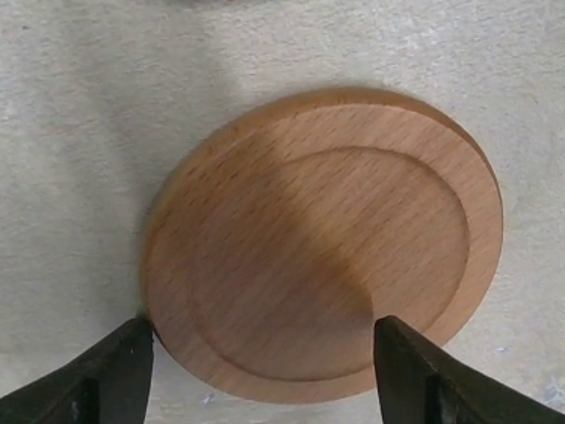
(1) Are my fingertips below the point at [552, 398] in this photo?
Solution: No.
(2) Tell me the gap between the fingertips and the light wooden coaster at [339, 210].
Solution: That's about 3.7 cm.
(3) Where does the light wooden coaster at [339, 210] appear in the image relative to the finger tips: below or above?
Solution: In the image, the light wooden coaster at [339, 210] is above the finger tips.
